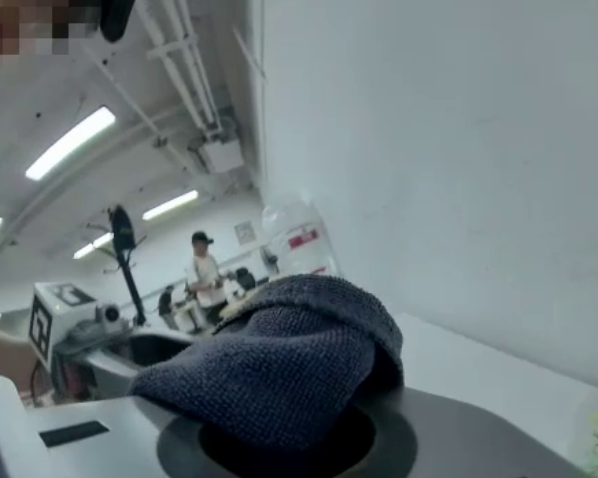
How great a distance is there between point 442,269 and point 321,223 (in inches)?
31.43

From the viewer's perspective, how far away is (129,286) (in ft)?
3.422

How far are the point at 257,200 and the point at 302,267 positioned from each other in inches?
169.98

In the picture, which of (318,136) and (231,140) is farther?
(231,140)

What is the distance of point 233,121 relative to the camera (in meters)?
2.876

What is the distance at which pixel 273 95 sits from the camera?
112.5 cm

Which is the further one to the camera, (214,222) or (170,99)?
(214,222)

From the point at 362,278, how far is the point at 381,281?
0.542 ft

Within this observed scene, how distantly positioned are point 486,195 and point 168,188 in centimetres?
491.1

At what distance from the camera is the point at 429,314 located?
1.548ft

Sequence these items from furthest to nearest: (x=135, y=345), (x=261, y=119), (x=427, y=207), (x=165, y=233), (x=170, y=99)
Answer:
(x=165, y=233) → (x=170, y=99) → (x=261, y=119) → (x=427, y=207) → (x=135, y=345)

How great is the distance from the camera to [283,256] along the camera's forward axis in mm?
1188

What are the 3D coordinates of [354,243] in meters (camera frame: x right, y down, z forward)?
(0.225, 0.015, 0.824)

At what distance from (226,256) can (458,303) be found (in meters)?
5.093

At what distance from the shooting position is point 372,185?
1.856 ft

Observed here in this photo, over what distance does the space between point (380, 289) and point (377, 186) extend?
0.384m

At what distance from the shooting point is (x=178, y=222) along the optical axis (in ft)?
15.768

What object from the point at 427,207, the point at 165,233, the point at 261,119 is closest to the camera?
the point at 427,207

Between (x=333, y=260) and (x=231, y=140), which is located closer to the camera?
(x=333, y=260)

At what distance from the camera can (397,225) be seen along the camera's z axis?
1.685 feet

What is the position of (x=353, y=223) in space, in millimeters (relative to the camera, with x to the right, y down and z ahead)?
(205, -59, 775)

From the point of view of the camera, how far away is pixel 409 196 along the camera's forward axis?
43.4cm

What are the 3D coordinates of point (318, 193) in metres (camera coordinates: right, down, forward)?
(0.100, -0.230, 1.042)
